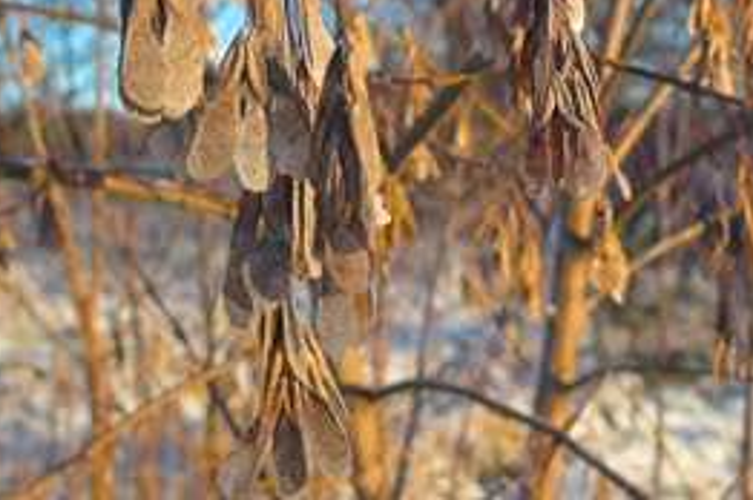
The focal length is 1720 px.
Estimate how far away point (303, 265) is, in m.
0.42
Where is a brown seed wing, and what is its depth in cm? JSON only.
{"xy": [254, 150], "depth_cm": 42.1}
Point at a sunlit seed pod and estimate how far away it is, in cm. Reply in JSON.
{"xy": [219, 122], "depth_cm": 42.3}
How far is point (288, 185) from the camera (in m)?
0.42
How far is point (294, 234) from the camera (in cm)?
42.0
